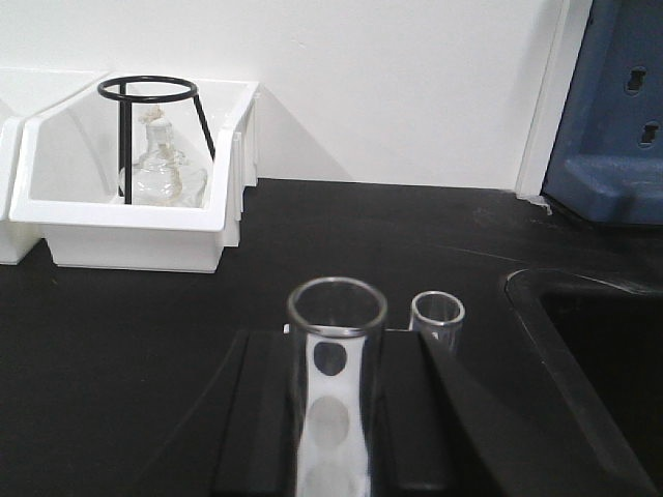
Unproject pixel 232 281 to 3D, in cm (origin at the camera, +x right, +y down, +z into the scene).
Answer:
(-8.0, 4.0, 42.0)

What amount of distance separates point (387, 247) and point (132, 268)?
0.743 ft

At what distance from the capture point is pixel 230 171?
40.4cm

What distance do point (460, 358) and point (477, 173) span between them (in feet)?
1.04

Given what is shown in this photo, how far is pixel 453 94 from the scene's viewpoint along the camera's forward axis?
22.69 inches

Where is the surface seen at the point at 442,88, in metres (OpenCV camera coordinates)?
(0.125, -0.160, 0.573)

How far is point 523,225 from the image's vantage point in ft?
1.78

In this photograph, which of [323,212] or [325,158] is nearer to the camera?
[323,212]

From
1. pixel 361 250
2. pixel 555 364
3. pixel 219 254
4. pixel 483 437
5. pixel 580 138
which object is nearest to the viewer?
pixel 483 437

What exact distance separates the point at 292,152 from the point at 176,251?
9.27 inches

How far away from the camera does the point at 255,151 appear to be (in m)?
0.57

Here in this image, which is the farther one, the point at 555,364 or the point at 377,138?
the point at 377,138

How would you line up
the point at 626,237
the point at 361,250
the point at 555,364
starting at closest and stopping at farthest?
1. the point at 555,364
2. the point at 361,250
3. the point at 626,237

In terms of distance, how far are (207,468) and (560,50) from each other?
584 mm

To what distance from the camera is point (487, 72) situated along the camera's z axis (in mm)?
566

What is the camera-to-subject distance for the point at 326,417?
0.311 feet

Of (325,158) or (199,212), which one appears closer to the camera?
(199,212)

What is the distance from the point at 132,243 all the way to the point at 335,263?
16.9 centimetres

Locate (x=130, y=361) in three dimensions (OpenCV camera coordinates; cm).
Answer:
(-12.9, 8.4, 33.4)

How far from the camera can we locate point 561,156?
578mm

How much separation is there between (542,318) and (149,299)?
0.30 meters

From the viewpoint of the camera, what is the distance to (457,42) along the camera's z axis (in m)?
0.55

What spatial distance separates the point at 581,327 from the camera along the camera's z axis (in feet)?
1.34
